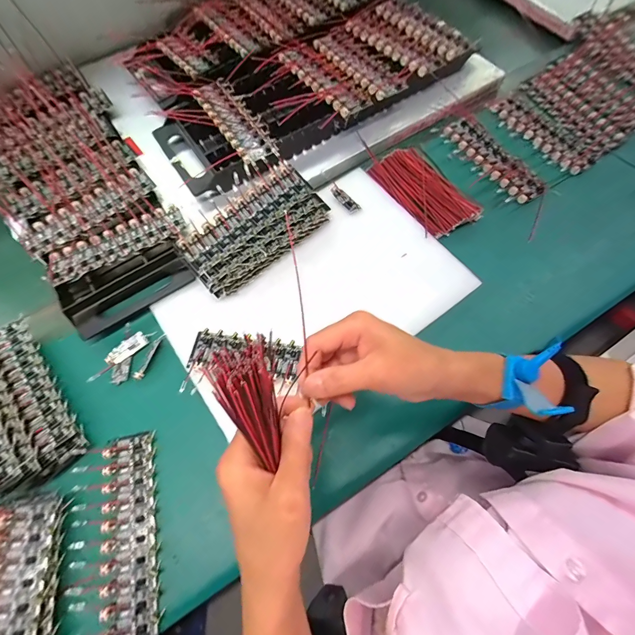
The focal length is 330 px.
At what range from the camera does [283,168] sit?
38.4 centimetres

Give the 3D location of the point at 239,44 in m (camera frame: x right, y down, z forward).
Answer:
(-0.113, -0.399, 0.484)

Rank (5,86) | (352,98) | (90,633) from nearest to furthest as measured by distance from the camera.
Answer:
(90,633) < (352,98) < (5,86)

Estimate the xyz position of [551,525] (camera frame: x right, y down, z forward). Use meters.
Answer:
(0.146, 0.130, 0.208)

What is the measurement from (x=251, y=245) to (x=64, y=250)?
0.220 metres

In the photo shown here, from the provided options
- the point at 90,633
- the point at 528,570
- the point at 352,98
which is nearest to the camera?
the point at 528,570

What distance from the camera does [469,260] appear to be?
1.567ft

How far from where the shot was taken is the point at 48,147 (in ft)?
1.473

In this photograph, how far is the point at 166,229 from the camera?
14.96 inches

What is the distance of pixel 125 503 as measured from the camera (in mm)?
306

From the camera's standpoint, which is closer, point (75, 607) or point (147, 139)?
point (75, 607)

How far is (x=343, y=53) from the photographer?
0.463 meters

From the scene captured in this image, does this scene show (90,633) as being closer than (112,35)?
Yes

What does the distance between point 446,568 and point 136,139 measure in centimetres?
58.9

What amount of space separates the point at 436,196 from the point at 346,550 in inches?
17.80

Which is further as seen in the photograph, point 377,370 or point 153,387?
point 153,387

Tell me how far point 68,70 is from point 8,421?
1.681 feet

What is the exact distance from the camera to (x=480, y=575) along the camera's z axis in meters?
0.196

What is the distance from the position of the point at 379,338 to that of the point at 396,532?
27.6cm

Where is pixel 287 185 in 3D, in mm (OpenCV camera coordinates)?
(-35, -152, 381)

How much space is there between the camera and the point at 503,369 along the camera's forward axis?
238mm

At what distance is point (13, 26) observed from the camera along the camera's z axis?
476mm

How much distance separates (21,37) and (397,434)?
2.449 feet
